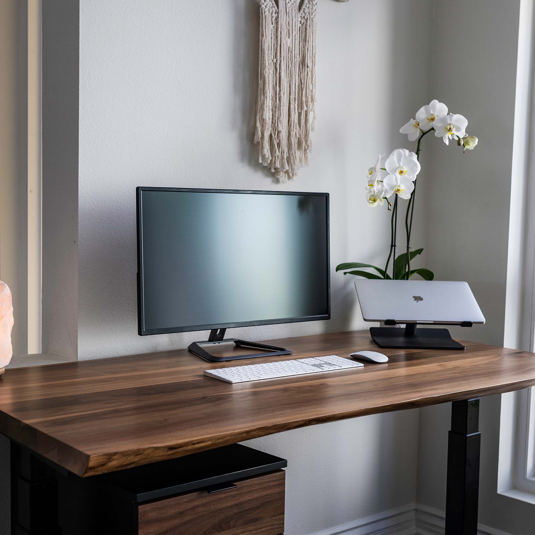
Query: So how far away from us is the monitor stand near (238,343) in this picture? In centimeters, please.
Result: From the lens, the monitor stand near (238,343) is about 254.9 cm away.
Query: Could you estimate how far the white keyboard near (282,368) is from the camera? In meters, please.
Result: From the viewpoint of this photo, the white keyboard near (282,368) is 2.270 m away.
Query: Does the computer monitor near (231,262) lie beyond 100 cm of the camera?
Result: yes
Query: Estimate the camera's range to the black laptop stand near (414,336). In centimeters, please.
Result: From the viewpoint of this photo, the black laptop stand near (414,336) is 272.1 cm away.
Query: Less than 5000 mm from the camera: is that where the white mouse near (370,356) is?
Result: yes
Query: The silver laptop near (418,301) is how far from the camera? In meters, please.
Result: The camera is separated from the silver laptop near (418,301) by 2.692 m.
